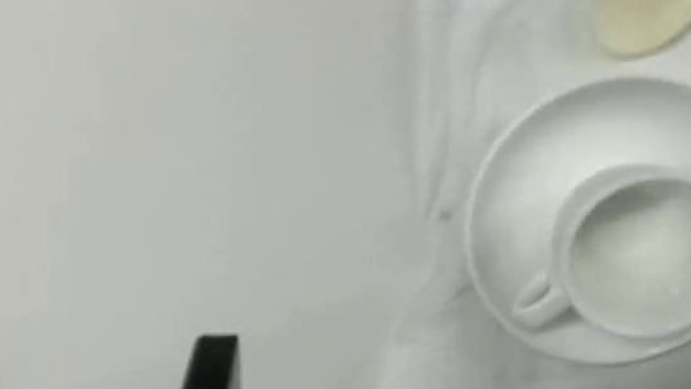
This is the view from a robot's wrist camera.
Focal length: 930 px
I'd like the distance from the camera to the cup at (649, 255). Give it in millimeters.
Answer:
approximately 372 millimeters
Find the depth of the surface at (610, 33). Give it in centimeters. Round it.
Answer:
approximately 35 centimeters
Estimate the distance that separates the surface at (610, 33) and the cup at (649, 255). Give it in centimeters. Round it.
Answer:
approximately 9 centimeters
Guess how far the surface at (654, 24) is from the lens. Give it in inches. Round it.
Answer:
approximately 14 inches
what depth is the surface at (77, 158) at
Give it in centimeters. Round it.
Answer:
approximately 37 centimeters
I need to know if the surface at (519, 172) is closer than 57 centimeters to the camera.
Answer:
yes
